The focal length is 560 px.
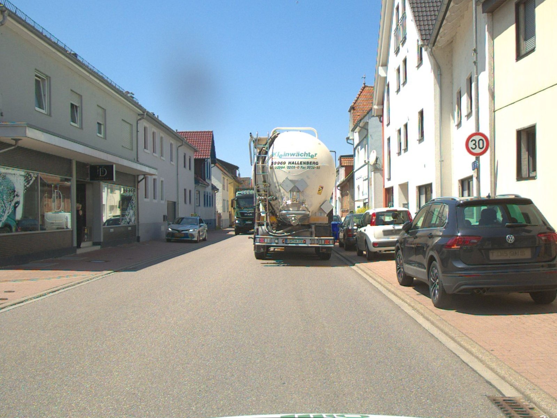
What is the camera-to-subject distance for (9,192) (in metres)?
16.3

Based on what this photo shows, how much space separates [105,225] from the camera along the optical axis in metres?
30.1

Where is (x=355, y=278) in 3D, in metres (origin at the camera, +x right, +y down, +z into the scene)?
(1.78, 1.53, 13.02)

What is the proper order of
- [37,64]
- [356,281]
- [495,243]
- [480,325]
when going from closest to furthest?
1. [480,325]
2. [495,243]
3. [356,281]
4. [37,64]

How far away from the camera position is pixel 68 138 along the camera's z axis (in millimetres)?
20656

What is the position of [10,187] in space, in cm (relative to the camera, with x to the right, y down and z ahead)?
(-767, -57, 1633)

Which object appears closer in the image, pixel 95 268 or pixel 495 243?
pixel 495 243

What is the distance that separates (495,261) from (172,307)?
16.2 feet

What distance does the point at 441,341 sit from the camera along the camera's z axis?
6.73 meters

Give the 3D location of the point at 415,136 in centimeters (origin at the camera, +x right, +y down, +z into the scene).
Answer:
(581, -291, 2365)

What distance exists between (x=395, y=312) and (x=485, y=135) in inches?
284

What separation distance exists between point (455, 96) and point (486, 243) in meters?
12.9

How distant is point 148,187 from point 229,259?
50.9 ft

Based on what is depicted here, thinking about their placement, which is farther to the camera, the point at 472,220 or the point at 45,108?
the point at 45,108

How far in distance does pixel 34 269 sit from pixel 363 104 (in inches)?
1272

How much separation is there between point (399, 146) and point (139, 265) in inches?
599

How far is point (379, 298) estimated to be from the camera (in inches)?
389

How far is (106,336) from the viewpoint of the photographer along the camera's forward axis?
7.06m

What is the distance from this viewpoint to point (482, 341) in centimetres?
629

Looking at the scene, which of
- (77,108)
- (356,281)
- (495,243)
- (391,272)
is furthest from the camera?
(77,108)

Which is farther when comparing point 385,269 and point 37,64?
point 37,64

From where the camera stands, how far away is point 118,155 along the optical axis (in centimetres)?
2319

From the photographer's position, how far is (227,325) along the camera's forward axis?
7.46 meters
